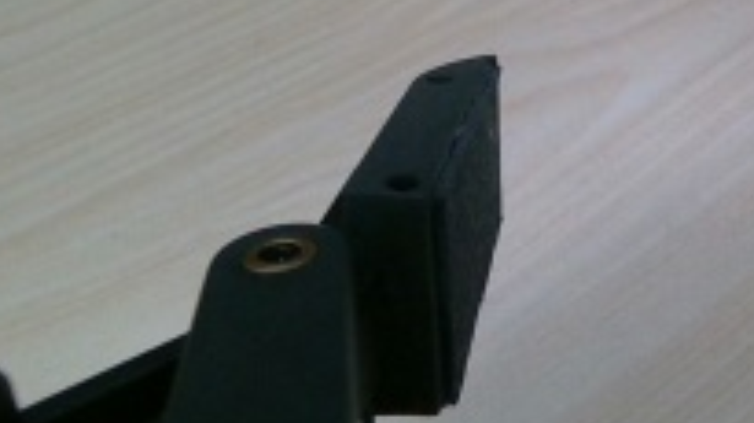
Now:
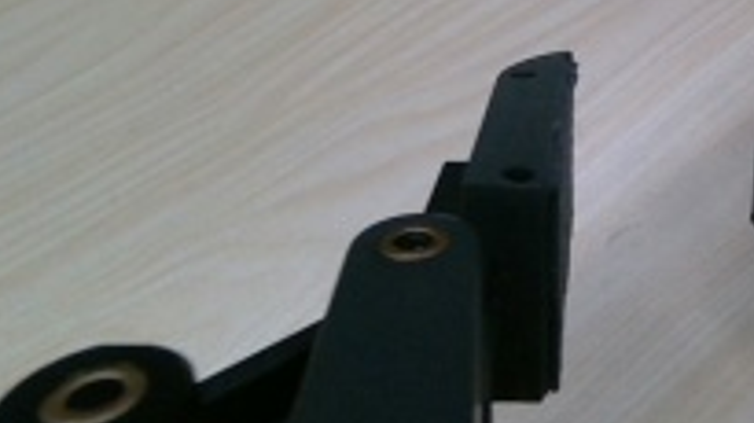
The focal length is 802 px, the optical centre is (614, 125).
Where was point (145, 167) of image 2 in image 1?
[272, 80]
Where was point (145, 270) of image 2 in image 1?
[271, 185]
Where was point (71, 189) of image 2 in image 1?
[197, 96]
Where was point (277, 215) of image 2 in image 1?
hidden
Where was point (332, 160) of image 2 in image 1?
hidden
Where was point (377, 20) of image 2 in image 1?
out of view
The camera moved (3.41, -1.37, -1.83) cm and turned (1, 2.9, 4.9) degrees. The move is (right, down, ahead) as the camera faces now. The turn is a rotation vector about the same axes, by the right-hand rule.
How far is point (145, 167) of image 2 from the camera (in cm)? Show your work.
In image 1: (272, 80)
Lens distortion: small
Corrected for the turn = (272, 80) rotated by (-1, -2.9, -4.9) degrees = (221, 125)
Parallax in x = 221 - 145 = 76 px
Pixels from centre = 221 - 614 = -393 px
Depth = (focal length * move right - pixels from centre * move ahead) / parallax = (802 * 3.41 - (-393) * (-1.83)) / 76 = (2734.82 - 719.19) / 76 = 2015.63 / 76 = 26.5 cm
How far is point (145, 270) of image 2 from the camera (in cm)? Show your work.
In image 1: (271, 185)
Lens distortion: small
Corrected for the turn = (271, 185) rotated by (-1, -2.9, -4.9) degrees = (228, 232)
Parallax in x = 228 - 145 = 83 px
Pixels from centre = 228 - 614 = -386 px
Depth = (focal length * move right - pixels from centre * move ahead) / parallax = (802 * 3.41 - (-386) * (-1.83)) / 83 = (2734.82 - 706.38) / 83 = 2028.44 / 83 = 24.4 cm
